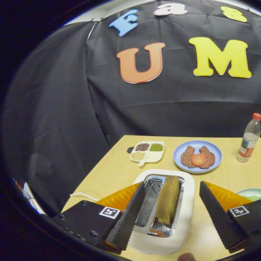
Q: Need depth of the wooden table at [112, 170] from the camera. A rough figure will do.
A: 0.52m
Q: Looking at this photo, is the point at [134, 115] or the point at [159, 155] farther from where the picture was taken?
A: The point at [134, 115]
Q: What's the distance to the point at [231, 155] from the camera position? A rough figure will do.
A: 0.35m
